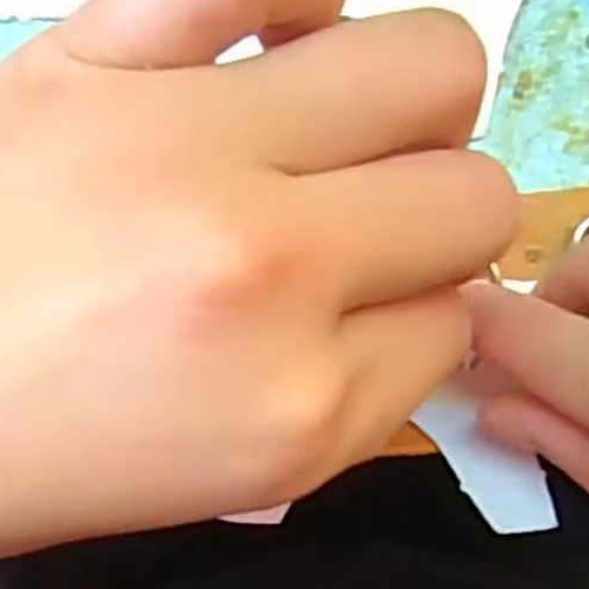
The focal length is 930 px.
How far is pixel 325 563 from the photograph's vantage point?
394mm

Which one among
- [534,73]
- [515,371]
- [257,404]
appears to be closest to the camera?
[257,404]

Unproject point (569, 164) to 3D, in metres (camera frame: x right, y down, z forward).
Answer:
(0.059, -0.027, 0.207)

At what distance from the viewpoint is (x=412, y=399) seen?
13.5 centimetres

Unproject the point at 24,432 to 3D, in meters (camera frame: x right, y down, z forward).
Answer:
(-0.034, 0.018, 0.114)

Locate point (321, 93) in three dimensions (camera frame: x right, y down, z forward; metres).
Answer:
(0.003, -0.025, 0.121)

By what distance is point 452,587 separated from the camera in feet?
1.304

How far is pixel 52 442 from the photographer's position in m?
0.114

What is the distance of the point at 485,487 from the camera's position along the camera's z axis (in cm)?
20.2

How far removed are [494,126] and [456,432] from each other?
66mm

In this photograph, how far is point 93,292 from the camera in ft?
0.370

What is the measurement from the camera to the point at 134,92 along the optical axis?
12.0cm

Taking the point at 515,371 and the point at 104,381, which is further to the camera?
the point at 515,371

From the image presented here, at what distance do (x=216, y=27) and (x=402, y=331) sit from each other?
48mm

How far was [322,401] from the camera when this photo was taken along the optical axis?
4.50 inches

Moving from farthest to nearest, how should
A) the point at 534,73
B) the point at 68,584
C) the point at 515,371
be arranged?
1. the point at 68,584
2. the point at 534,73
3. the point at 515,371

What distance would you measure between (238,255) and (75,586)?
292 millimetres

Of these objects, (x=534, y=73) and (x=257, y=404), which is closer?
(x=257, y=404)

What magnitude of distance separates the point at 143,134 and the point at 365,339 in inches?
1.54

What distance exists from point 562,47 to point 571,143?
0.81 inches

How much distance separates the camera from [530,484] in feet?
0.655

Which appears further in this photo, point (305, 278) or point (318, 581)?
point (318, 581)
